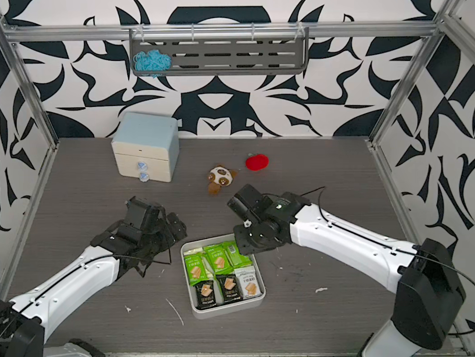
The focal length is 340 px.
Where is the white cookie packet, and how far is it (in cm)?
(246, 277), 87.2 cm
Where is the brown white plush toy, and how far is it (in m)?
(219, 176), 1.081 m
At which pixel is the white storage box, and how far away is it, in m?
(197, 312), 0.805 m
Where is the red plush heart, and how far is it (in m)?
(256, 162), 1.141 m
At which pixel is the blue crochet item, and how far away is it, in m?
(155, 63), 0.920 m
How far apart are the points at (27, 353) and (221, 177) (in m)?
0.75
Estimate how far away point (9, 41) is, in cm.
94.9
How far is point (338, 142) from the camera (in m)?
1.24
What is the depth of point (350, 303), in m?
0.86
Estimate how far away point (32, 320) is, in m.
0.43
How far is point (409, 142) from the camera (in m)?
1.07
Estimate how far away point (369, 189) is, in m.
1.10
